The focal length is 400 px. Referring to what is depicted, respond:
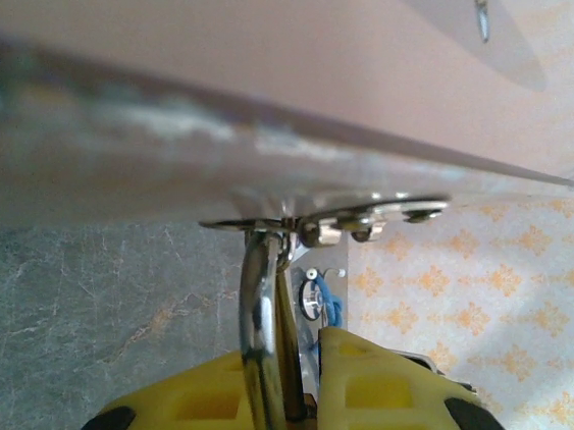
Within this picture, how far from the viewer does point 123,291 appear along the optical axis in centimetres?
17.6

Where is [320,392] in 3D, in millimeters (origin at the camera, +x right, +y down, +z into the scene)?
(5, 29, 66)

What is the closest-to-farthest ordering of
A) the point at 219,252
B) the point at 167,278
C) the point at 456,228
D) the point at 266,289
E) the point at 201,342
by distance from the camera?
the point at 266,289, the point at 167,278, the point at 201,342, the point at 219,252, the point at 456,228

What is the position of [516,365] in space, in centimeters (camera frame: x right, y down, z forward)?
(38.8, 25.4, 67.3)

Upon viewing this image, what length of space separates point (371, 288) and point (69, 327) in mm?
700

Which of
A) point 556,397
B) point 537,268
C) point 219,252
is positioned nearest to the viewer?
point 219,252

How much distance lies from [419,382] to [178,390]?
0.131ft

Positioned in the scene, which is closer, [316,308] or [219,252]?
[219,252]

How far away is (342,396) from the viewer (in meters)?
0.065

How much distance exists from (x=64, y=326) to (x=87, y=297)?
0.014 metres

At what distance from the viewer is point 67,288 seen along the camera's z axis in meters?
0.148

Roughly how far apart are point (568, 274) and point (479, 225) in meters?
0.167

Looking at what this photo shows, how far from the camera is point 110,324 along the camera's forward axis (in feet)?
0.549

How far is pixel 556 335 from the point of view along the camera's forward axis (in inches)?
26.42

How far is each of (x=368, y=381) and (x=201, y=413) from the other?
2.9cm

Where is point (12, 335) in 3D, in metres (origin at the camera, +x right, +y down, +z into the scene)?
(-0.086, 0.038, 0.127)

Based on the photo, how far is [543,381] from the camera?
0.653 m

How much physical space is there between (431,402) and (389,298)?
749 mm

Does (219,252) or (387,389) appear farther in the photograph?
(219,252)

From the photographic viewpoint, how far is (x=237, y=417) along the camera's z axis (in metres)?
0.061

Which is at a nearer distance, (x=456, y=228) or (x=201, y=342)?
(x=201, y=342)

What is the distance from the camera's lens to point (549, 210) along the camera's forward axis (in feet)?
2.449

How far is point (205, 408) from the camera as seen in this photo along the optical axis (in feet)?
0.220
